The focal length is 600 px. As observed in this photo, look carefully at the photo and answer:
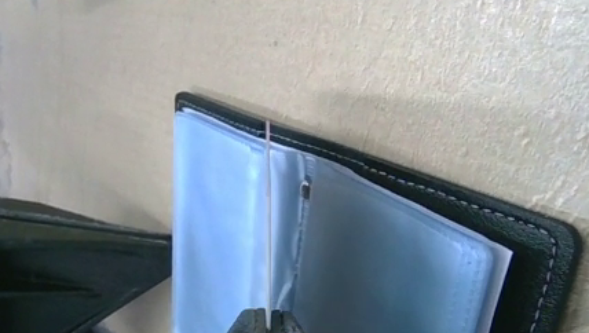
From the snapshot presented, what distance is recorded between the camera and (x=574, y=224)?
11.9cm

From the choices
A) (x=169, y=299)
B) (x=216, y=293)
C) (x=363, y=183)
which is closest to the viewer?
(x=363, y=183)

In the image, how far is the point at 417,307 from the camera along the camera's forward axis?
14.4cm

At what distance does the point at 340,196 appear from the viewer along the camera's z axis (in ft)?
0.53

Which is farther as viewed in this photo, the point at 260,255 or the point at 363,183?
the point at 260,255

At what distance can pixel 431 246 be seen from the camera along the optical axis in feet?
0.46

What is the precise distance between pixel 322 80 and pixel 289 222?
0.04 metres

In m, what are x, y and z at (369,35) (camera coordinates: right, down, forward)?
(0.019, -0.033, 0.158)

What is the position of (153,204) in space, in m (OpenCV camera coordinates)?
(-0.064, 0.017, 0.270)

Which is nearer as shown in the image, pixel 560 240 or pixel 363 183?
pixel 560 240

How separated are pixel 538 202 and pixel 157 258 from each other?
0.16 meters

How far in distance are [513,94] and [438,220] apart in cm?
3.2

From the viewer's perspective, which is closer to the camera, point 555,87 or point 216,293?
point 555,87

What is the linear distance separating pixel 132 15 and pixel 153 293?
0.13 metres

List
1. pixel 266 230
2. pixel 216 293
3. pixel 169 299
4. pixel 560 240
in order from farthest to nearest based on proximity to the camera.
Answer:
pixel 169 299, pixel 216 293, pixel 266 230, pixel 560 240

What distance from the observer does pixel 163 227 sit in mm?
264

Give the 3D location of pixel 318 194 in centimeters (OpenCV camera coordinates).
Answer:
(0.7, 0.8, 17.0)

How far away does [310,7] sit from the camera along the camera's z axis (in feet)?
0.58

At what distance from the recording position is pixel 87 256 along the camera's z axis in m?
0.23

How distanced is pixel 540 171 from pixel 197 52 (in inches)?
5.55

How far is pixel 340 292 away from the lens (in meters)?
0.17

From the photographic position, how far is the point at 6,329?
0.23m

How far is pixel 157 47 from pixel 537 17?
0.550 ft
